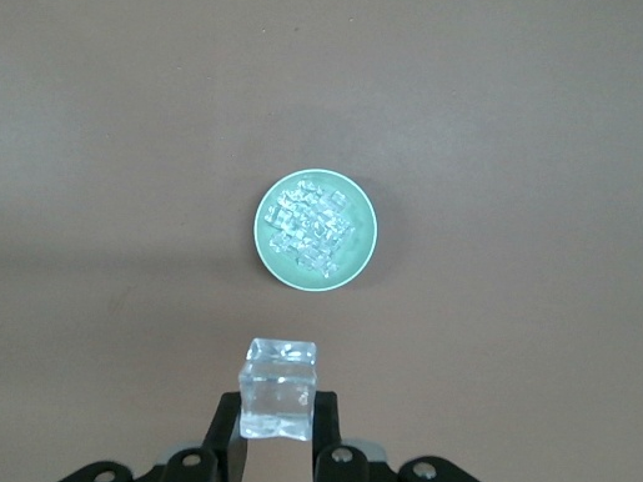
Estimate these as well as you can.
### If the green bowl @ (355, 252) and the ice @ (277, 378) were each laid flat in a case, which would need the shorter case, the green bowl @ (355, 252) or the ice?
The ice

### If the ice were laid flat and centered on top of the green bowl @ (355, 252), would it overhang the edges?
No

